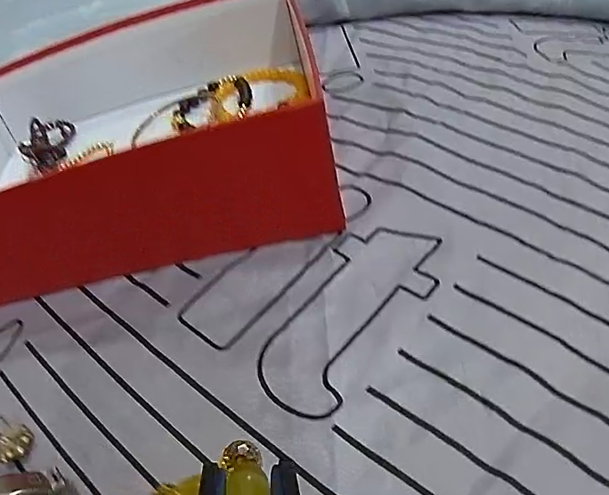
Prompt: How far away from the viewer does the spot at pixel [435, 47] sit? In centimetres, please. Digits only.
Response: 35.8

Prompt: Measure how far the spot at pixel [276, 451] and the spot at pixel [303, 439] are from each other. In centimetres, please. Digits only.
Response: 1.0

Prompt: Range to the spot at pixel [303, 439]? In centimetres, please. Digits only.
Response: 17.9

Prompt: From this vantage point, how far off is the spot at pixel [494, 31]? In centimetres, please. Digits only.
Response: 36.9

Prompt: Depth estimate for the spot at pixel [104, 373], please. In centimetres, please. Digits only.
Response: 21.2

